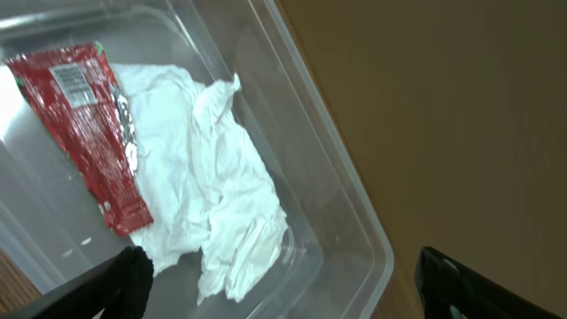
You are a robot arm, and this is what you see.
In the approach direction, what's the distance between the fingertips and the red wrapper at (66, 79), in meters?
0.130 m.
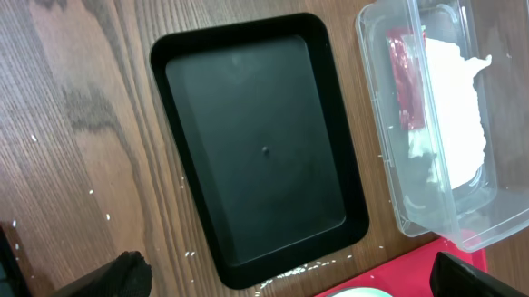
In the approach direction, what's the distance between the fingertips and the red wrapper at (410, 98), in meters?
0.320 m.
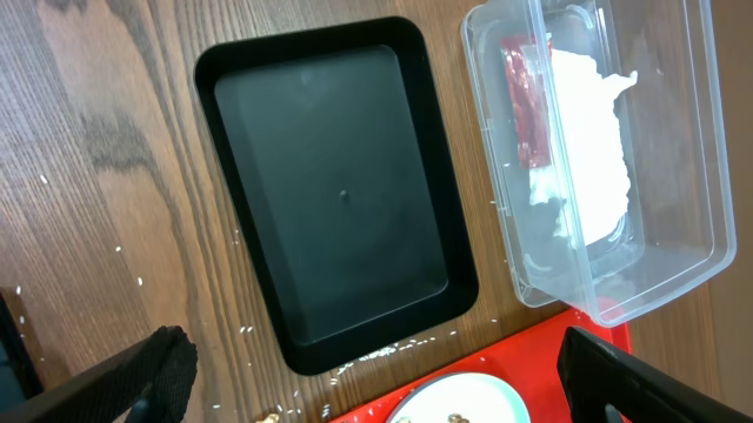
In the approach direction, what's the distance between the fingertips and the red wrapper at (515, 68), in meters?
0.341 m.
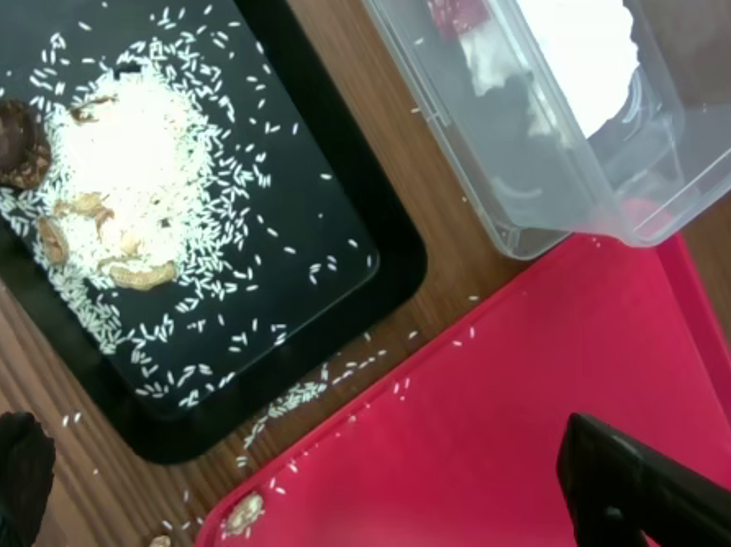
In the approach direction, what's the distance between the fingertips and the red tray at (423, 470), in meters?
0.179 m.
